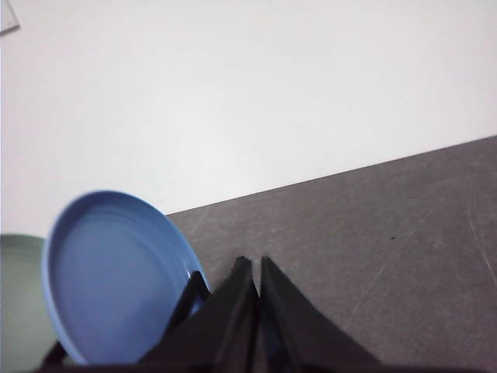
> Left of the end effector or right of it, where's the blue plate seen at (118, 263)?
It's left for the blue plate seen at (118, 263).
> In this picture, how far from the camera is the blue plate seen at (118, 263)?
It's 338 mm away.
